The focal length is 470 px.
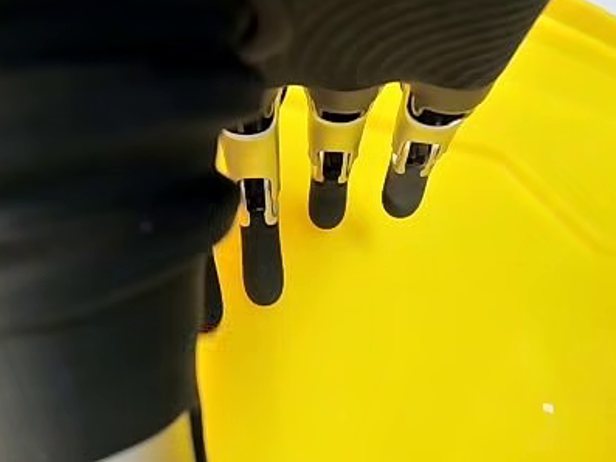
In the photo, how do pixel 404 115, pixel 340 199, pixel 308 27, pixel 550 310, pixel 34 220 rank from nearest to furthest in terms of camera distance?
1. pixel 34 220
2. pixel 308 27
3. pixel 404 115
4. pixel 340 199
5. pixel 550 310

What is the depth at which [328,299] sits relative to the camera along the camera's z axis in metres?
0.195

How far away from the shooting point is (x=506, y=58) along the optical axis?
0.086 meters

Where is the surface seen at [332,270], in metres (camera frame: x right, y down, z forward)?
(0.010, 0.017, 0.199)

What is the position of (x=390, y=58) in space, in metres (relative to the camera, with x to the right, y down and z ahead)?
(0.013, -0.027, 0.075)

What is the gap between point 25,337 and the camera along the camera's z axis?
4.8cm

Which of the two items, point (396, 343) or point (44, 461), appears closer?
point (44, 461)

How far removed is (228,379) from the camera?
173mm

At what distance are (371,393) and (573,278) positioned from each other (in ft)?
0.445

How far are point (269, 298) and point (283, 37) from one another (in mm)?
113

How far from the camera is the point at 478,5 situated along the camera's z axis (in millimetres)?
65

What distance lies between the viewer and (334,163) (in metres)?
0.153

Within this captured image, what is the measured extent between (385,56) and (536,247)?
8.10 inches

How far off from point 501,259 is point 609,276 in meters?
0.072

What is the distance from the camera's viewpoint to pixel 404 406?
0.193 m

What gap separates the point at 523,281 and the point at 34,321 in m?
0.234

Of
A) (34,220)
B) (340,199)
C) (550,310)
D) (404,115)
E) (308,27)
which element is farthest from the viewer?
(550,310)

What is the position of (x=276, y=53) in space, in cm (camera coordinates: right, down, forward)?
(-0.5, -2.6, 6.9)

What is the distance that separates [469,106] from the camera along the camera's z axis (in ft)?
0.375

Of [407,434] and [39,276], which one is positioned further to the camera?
[407,434]

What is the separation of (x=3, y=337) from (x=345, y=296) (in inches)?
6.28

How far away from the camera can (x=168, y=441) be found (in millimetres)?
63

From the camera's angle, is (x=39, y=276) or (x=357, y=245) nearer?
(x=39, y=276)
